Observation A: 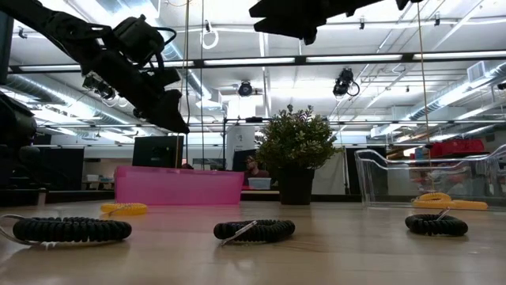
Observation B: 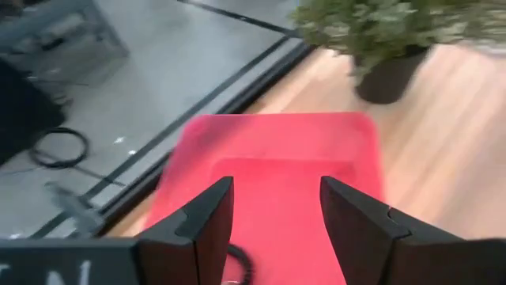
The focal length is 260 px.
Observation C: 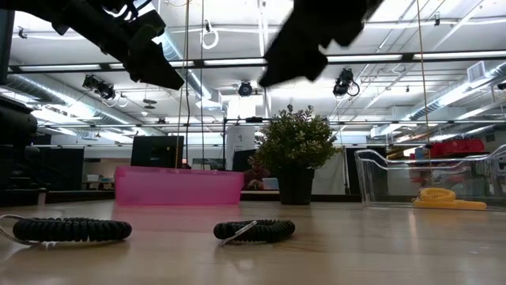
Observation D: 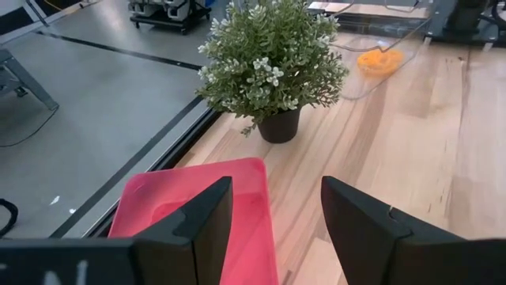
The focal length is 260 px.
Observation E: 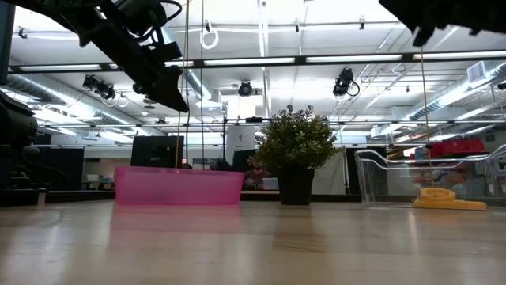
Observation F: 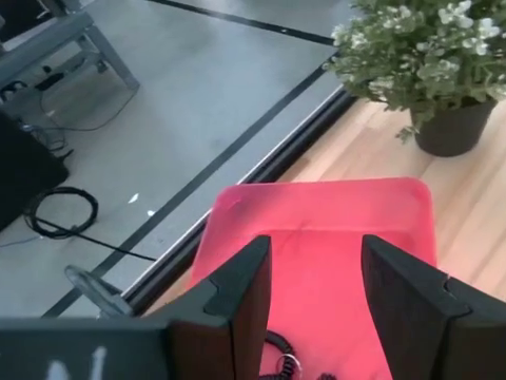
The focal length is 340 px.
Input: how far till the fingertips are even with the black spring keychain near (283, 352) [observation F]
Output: about 125 mm
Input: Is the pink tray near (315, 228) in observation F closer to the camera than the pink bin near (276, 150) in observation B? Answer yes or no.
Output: no
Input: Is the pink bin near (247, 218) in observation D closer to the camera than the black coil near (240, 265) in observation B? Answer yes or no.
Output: no
